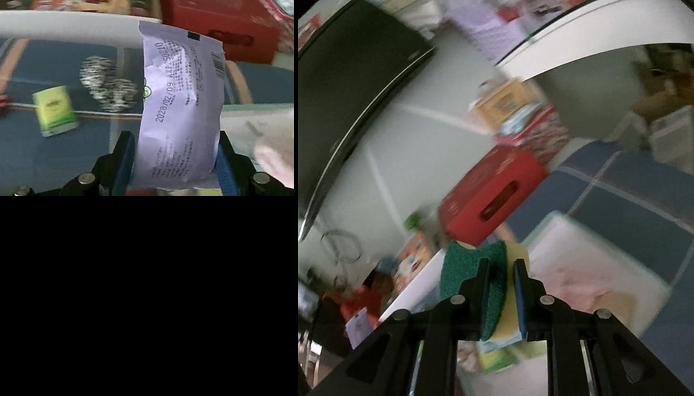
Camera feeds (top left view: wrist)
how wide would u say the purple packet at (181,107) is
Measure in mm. 40 millimeters.
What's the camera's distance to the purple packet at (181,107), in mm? 104 millimeters.
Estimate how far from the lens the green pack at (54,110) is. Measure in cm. 26.4 centimeters.
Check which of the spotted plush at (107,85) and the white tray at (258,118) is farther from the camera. The white tray.
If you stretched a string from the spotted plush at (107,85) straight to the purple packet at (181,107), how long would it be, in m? 0.228 meters.
